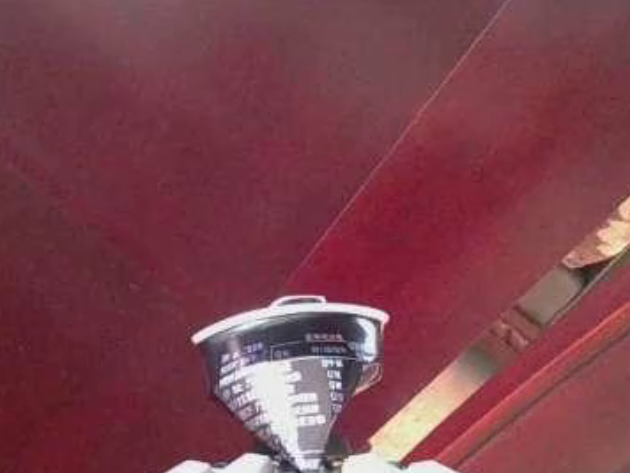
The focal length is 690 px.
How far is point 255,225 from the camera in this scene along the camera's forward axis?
573 mm

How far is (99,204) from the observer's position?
22.08 inches

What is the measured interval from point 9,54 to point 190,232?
19.8 cm

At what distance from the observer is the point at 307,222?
0.573 metres

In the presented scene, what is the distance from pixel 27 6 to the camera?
1.736 feet

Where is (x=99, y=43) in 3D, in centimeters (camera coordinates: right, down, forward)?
(-16.7, -15.0, 53.8)

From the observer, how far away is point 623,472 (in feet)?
0.972

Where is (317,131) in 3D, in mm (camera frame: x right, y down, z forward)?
(1, -80, 543)

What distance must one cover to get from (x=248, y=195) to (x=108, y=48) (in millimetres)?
158

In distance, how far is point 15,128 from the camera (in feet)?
1.799

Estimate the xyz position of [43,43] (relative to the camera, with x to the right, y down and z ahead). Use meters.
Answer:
(-0.212, -0.151, 0.536)

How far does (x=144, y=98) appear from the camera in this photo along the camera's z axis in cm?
55.4

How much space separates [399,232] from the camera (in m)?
0.554

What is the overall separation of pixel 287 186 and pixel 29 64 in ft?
0.739

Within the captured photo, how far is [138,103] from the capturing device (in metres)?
0.555

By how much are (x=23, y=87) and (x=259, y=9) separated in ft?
0.654

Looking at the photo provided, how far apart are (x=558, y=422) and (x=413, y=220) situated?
26.6 cm
